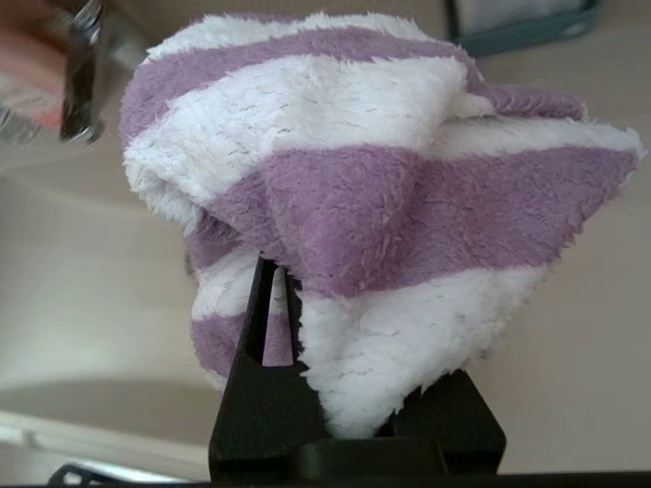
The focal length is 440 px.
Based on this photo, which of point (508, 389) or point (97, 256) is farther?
point (97, 256)

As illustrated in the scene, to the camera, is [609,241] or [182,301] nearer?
[609,241]

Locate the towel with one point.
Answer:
(371, 190)

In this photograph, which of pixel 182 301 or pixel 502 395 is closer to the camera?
pixel 502 395

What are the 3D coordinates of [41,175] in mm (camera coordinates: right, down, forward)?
(-362, -88, 528)

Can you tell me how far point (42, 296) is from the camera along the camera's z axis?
0.57 m

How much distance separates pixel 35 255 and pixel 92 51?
0.34 metres

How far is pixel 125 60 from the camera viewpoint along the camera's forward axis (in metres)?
0.42

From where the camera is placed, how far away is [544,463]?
0.33 m

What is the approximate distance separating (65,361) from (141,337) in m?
0.11

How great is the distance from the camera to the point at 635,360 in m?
0.32

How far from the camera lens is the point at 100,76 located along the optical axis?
0.39m

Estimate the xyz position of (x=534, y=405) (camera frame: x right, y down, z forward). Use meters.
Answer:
(0.157, 0.122, 0.340)

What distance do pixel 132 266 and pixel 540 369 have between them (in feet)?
1.62

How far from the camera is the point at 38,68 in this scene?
452mm

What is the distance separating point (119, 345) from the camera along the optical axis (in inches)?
21.53

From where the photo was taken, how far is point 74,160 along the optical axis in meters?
0.51

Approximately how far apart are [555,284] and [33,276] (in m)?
0.62
